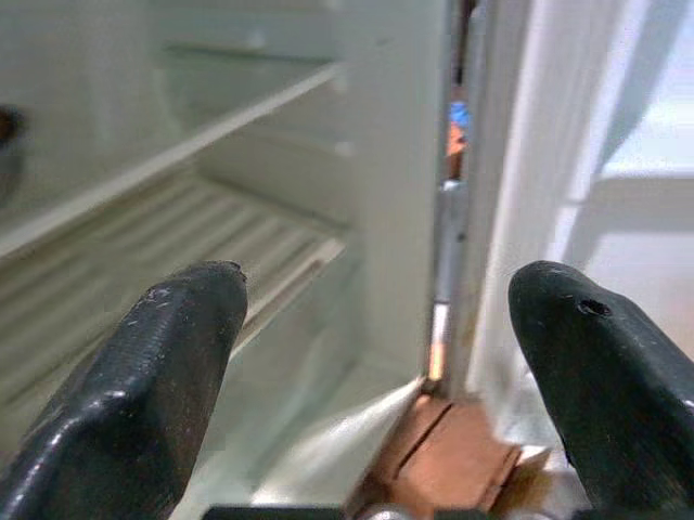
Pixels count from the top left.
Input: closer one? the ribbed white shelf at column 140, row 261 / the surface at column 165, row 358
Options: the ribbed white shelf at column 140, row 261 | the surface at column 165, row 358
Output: the surface at column 165, row 358
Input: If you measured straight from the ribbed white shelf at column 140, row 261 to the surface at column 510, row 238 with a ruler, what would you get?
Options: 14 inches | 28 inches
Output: 14 inches
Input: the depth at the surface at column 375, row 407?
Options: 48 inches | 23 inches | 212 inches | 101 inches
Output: 23 inches
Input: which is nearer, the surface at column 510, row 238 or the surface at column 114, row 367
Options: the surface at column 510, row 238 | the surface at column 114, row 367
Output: the surface at column 114, row 367
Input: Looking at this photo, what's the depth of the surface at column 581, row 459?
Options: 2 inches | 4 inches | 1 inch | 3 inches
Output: 3 inches
